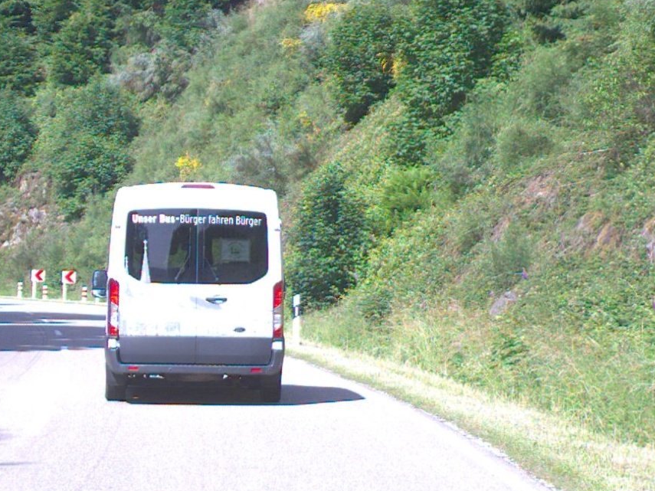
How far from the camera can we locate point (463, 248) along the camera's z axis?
195 feet

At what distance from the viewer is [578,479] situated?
19232 millimetres

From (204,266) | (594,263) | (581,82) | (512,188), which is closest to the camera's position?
(204,266)

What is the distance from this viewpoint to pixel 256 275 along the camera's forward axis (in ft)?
93.0

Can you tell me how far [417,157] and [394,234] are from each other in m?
6.32

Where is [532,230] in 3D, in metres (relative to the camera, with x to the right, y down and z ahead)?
(3.96, -0.28, 50.77)

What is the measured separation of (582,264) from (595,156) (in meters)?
7.67

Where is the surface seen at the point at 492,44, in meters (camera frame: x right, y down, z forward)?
(4.65, -5.63, 73.94)

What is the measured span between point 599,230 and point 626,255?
171cm

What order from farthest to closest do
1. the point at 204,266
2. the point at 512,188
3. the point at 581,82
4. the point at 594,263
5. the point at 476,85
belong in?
the point at 476,85
the point at 581,82
the point at 512,188
the point at 594,263
the point at 204,266

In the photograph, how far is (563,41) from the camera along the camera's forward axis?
227 feet

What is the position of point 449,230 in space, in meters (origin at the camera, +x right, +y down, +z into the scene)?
(3.02, -0.35, 65.20)

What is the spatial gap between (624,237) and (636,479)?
31.0 metres

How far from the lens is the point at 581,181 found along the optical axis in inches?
2151

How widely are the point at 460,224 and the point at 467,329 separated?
55.6 ft

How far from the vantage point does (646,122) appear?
56002 millimetres

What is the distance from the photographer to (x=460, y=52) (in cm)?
7375

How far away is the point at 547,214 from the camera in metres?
55.2

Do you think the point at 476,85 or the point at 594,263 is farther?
the point at 476,85

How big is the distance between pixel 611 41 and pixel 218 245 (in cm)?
3794

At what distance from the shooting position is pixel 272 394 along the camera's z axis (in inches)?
1199
